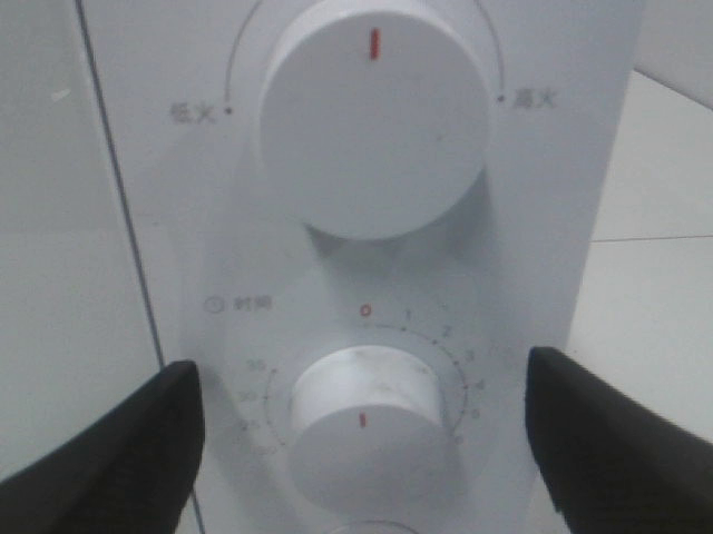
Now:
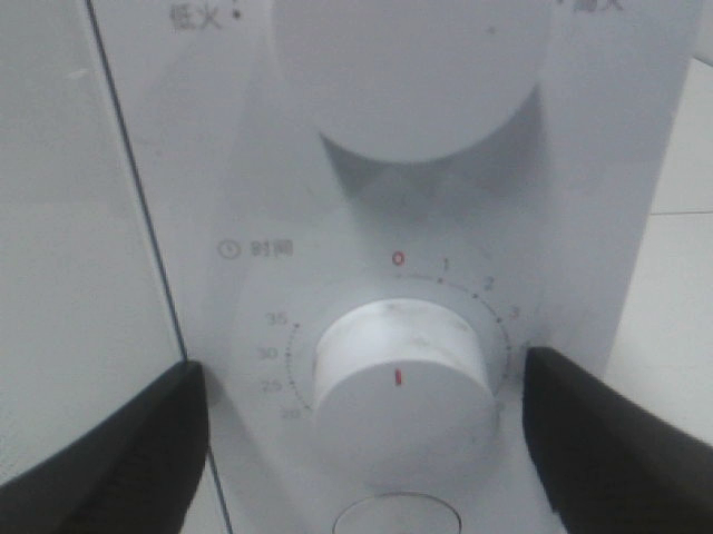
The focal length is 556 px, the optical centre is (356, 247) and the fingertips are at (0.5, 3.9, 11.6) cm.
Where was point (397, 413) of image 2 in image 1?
[362, 452]
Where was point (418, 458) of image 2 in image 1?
[382, 491]
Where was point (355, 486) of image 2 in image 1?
[328, 516]
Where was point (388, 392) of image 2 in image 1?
[353, 433]
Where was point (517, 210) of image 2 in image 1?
[469, 268]
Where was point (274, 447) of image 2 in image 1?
[253, 482]
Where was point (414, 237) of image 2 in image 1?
[380, 292]
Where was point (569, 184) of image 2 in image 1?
[515, 245]
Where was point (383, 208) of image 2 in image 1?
[352, 268]
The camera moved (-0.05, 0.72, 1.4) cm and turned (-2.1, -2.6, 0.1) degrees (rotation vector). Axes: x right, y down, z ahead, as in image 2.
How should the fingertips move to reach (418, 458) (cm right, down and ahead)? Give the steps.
Match in image 1: (382, 491)
Lens distortion: small, but the parallax is too slight for a reliable depth
Estimated depth ≈ 11.3 cm
Right of the camera = (x − centre x) × depth ÷ focal length = (418 − 356) × 11.3 ÷ 556 = 1.3 cm
Down from the camera = (y − centre y) × depth ÷ focal length = (458 − 247) × 11.3 ÷ 556 = 4.3 cm
From the fingertips = (right, down, depth) − fingertips = (1.3, 4.3, 11.3) − (0.5, 3.9, 11.6) = (0.8, 0.4, -0.3) cm
Between the fingers? yes
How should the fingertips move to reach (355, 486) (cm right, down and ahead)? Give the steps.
Match in image 1: (328, 516)
Lens distortion: small
Without the rotation = (328, 516) rotated by (2.1, 2.6, -0.1) degrees = (354, 491)
Disparity in y = 491 − 486 = 5 px, too small to triangulate
Estimated depth ≈ 14.2 cm
Right of the camera = (x − centre x) × depth ÷ focal length = (355 − 356) × 14.2 ÷ 556 = 0.0 cm
Down from the camera = (y − centre y) × depth ÷ focal length = (486 − 247) × 14.2 ÷ 556 = 6.1 cm
From the fingertips = (right, down, depth) − fingertips = (0.0, 6.1, 14.2) − (0.5, 3.9, 11.6) = (-0.5, 2.2, 2.6) cm
Between the fingers? no
